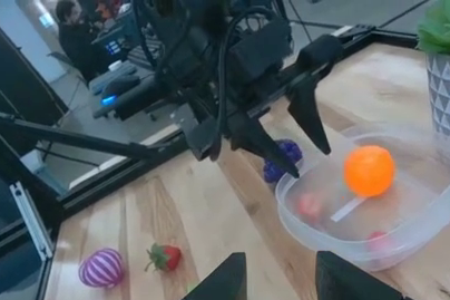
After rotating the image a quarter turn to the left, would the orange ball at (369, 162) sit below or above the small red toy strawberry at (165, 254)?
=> above
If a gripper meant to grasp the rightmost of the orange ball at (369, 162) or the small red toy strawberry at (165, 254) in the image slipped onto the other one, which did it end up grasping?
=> the small red toy strawberry
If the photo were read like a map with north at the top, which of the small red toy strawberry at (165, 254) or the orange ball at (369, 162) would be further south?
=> the small red toy strawberry
